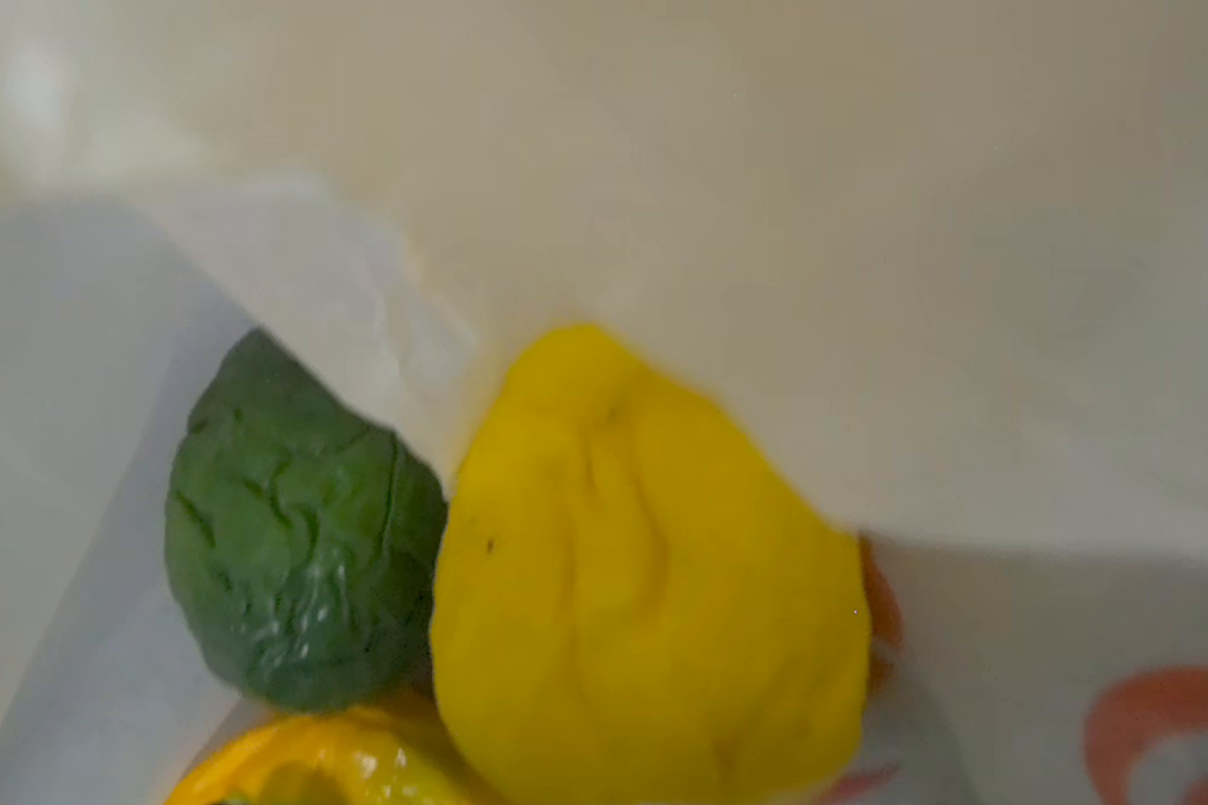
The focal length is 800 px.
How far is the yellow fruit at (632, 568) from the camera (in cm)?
11.5
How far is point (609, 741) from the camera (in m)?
0.106
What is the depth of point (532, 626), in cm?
11.0
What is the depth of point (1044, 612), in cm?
12.6
